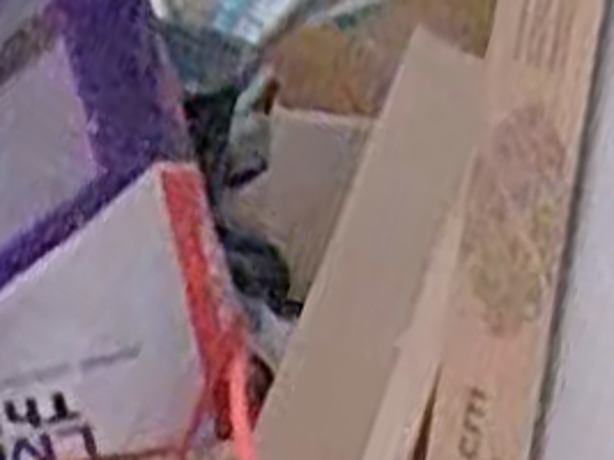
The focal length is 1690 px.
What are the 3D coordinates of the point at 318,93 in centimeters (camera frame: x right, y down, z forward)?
(1.0, -12.2, 150.9)

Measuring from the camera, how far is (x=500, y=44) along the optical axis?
1082mm

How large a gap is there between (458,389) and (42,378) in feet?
0.93

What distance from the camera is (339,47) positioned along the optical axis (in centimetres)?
145.4

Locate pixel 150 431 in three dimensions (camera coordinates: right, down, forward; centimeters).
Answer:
(-9.3, 11.9, 100.9)

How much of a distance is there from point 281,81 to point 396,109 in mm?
160

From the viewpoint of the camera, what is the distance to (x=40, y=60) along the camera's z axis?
3.302 ft

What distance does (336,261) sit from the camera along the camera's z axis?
156.4 cm

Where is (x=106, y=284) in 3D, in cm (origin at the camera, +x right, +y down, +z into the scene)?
(-11.9, 3.2, 101.0)

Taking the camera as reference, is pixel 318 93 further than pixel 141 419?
Yes

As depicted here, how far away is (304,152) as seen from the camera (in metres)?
1.55

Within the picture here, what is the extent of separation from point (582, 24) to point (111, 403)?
0.35 metres

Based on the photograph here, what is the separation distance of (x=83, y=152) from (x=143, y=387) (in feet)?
0.48

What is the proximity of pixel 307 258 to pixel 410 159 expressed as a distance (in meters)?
0.20

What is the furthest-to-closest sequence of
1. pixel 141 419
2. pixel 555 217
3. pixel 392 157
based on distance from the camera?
1. pixel 392 157
2. pixel 141 419
3. pixel 555 217

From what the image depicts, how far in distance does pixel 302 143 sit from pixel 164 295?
55.2 centimetres

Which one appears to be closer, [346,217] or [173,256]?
[173,256]

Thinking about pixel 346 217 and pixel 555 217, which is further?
pixel 346 217

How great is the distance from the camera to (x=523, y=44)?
1.05 metres

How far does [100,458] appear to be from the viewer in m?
1.01

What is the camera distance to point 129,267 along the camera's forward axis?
1.01 meters

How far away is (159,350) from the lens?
1010 mm

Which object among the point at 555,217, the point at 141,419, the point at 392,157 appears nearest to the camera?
the point at 555,217
